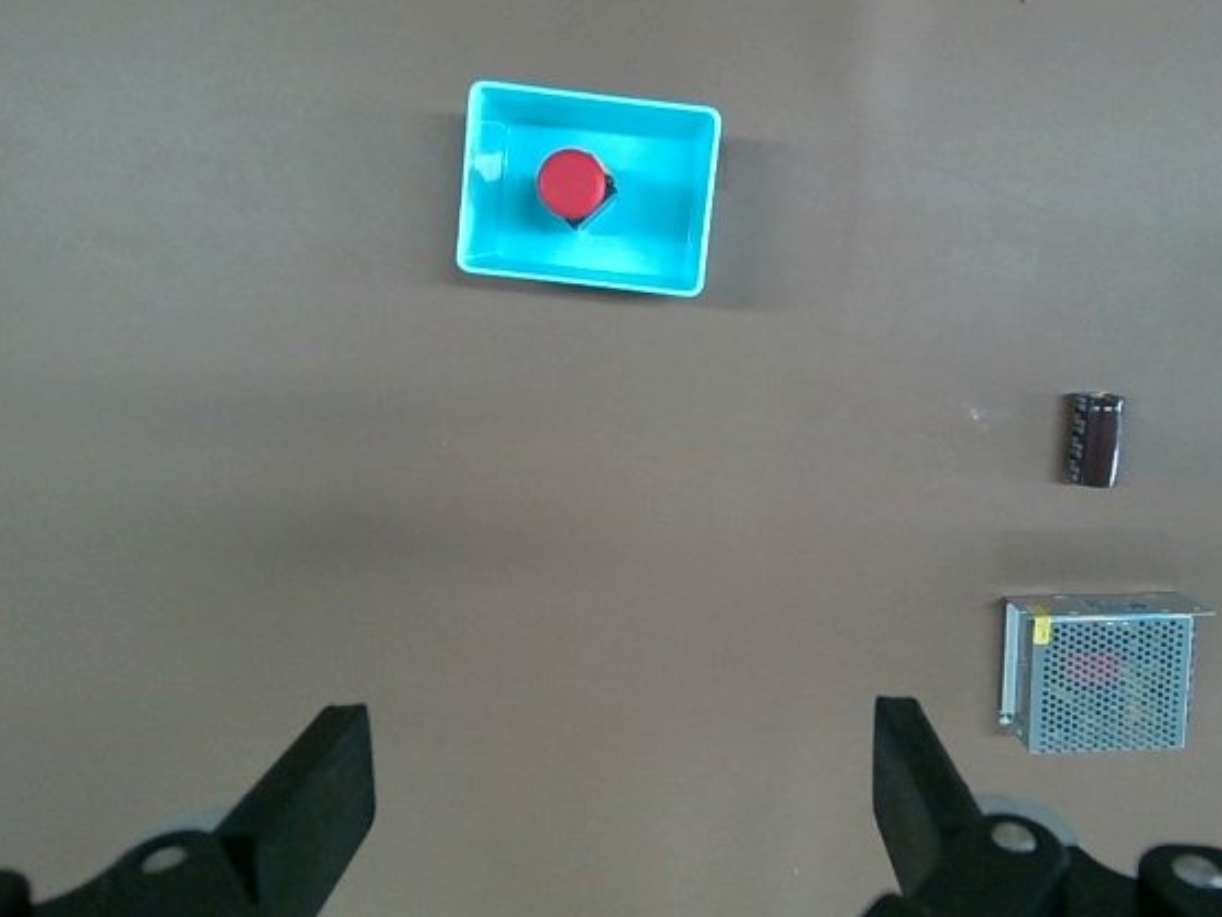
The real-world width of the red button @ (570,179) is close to 3.8 cm.
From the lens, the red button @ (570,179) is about 47.9 cm away.
